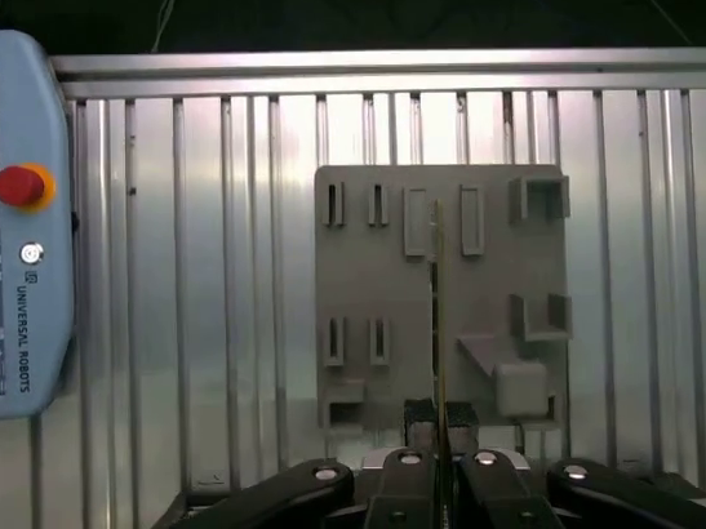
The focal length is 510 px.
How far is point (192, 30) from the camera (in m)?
1.23
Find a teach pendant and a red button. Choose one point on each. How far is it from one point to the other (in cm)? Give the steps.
Teach pendant: at (26, 297), depth ≈ 38.0 cm
Red button: at (21, 185), depth ≈ 36.4 cm
Difference in the image plane ≈ 8.3 cm
Depth difference = 38.0 − 36.4 = 1.6 cm
Distance = √(difference in the image plane² + depth difference²) = √(8.3² + 1.6²) = 8.5 cm
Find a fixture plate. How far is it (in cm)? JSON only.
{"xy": [381, 284], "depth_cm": 41.9}
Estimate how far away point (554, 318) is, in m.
0.41
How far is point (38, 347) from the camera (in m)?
0.38
